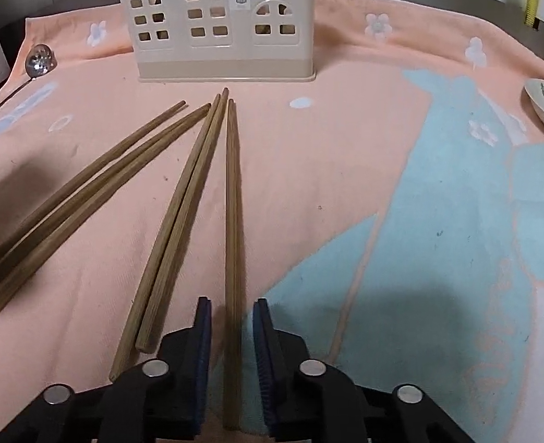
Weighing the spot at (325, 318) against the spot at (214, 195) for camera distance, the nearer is the spot at (325, 318).
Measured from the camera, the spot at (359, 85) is 0.289m away.
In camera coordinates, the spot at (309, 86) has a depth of 0.283m.
